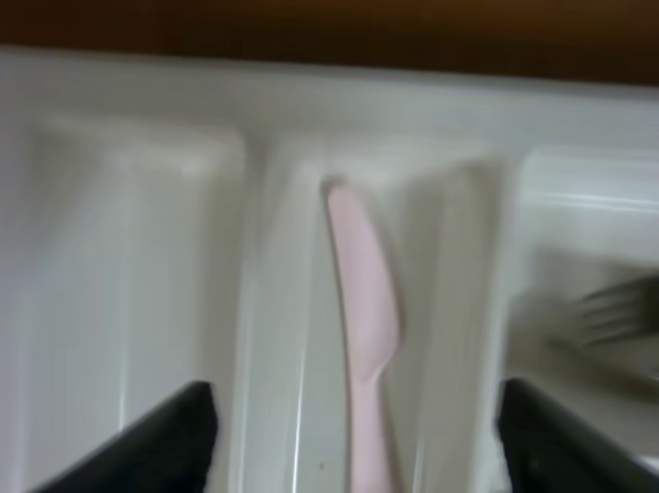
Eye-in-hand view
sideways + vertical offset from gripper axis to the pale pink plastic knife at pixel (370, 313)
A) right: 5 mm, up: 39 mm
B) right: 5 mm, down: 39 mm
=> B
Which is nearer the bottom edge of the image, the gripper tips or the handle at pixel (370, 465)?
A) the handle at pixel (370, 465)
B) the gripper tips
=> A
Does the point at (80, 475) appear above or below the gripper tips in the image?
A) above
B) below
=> B
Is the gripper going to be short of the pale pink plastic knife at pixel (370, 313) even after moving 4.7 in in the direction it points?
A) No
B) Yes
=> A
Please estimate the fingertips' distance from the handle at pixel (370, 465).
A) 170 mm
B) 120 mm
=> B
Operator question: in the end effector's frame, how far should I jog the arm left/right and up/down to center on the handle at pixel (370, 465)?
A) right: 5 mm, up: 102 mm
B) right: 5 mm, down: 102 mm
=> B
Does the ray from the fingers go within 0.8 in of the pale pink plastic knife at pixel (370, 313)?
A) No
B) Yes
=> A
